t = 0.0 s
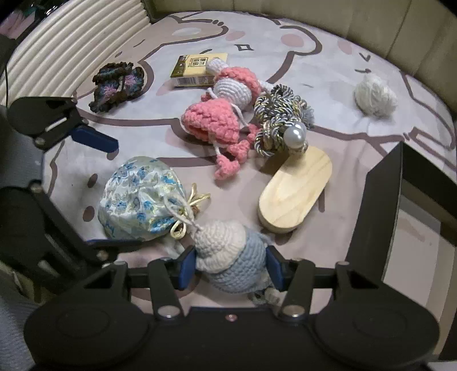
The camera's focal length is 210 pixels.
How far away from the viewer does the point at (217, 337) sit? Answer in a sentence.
The point at (217, 337) has a depth from the camera of 4.6 cm.
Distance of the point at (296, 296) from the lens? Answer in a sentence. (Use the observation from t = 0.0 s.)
The estimated depth of the point at (296, 296) from the camera is 6.3 cm.
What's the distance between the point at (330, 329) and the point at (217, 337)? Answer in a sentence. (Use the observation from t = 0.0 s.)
Taking depth into account, the point at (330, 329) and the point at (217, 337) are 3.0 cm apart.
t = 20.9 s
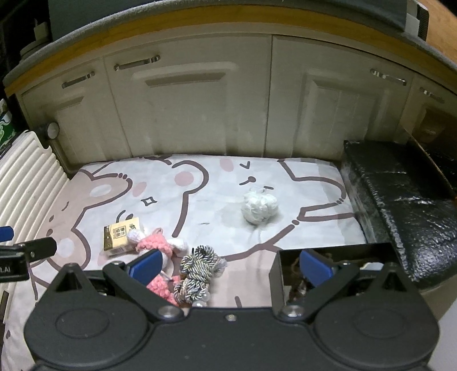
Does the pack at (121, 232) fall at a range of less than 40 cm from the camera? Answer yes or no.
yes
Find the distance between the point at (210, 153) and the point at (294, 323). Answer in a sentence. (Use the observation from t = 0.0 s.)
The real-world distance between the point at (210, 153) and the point at (294, 323) is approximately 19.7 cm.
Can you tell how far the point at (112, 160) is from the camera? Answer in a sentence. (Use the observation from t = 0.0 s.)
Looking through the camera, the point at (112, 160) is about 22.3 cm away.
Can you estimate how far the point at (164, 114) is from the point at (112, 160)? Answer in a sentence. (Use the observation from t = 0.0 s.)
The vector from the point at (112, 160) to the point at (164, 114) has a length of 8.8 cm.
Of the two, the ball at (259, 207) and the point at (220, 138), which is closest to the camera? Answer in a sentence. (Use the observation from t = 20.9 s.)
Comparing how far the ball at (259, 207) and the point at (220, 138) are from the camera, the nearer is the ball at (259, 207).
